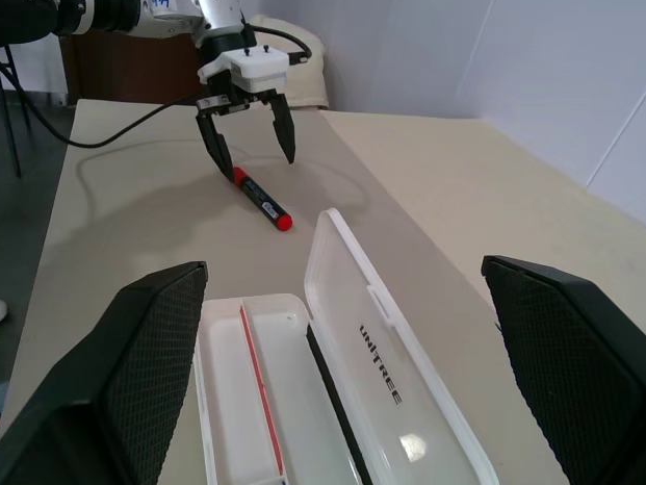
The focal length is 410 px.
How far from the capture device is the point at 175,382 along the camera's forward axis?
3.11 inches

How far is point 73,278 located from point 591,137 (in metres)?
0.780

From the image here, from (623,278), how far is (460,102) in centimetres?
57.8

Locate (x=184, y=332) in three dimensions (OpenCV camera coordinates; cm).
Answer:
(-2.9, 1.9, 8.5)

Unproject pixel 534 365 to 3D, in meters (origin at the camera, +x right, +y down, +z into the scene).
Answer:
(0.042, 0.024, 0.081)

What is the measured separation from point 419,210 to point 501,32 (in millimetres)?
535

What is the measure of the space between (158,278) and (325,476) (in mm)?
206

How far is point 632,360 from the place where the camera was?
61mm

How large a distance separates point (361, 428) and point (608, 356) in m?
0.216

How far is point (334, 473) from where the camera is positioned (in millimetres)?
240

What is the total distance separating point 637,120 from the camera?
62.9 cm

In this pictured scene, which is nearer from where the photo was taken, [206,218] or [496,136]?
[206,218]

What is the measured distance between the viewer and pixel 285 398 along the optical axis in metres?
0.273

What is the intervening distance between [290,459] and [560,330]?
213mm

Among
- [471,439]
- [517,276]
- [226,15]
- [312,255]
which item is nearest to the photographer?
[517,276]

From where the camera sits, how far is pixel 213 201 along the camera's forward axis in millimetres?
451

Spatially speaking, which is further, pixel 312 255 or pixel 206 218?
pixel 206 218

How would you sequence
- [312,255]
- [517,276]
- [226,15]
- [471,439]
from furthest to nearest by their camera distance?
[226,15] → [312,255] → [471,439] → [517,276]

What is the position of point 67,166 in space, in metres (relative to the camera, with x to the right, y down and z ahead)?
(-0.285, -0.085, 0.446)

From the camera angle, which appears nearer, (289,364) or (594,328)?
(594,328)

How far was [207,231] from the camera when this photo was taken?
1.339 ft

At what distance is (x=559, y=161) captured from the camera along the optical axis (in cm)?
74.7

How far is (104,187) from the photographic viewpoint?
0.429m
